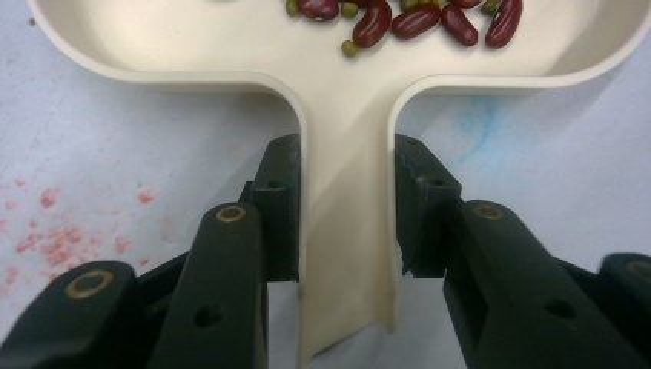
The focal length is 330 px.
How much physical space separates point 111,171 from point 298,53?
0.243ft

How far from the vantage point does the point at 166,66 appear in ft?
0.332

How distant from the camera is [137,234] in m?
0.112

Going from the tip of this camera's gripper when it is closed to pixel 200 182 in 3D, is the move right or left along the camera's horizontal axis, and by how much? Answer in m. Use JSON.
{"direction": "left", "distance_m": 0.047}

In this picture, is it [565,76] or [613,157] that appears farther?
[613,157]

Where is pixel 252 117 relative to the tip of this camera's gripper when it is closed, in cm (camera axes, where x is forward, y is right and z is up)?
(0.3, -2.9, 1.8)

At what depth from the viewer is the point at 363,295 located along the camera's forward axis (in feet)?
0.333

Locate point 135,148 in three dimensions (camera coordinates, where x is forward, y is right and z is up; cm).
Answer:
(11.1, -6.4, 1.2)

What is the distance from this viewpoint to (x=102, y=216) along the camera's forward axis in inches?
4.41

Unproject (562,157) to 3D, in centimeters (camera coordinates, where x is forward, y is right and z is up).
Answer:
(11.0, 7.9, 0.9)

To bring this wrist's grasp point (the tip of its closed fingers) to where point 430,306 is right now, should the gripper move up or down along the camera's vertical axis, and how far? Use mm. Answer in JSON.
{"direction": "down", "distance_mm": 45}

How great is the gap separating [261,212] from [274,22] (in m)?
0.067

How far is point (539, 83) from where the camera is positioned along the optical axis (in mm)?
84

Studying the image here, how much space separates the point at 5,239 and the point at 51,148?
0.114 ft

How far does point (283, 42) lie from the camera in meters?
0.102

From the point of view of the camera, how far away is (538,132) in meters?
0.110

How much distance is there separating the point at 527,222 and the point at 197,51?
0.392ft

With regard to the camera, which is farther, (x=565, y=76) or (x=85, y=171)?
(x=85, y=171)

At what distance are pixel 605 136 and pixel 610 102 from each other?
0.011m

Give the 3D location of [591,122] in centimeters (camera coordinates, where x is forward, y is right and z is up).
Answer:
(11.0, 8.9, 2.1)

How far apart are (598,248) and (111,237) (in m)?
0.164

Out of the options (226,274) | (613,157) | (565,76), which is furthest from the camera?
(613,157)

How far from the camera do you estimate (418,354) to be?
4.38 inches

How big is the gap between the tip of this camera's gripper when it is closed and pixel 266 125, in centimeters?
2.9

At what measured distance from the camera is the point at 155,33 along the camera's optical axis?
0.101m

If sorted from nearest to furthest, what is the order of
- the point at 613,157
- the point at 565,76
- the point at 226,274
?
the point at 226,274, the point at 565,76, the point at 613,157
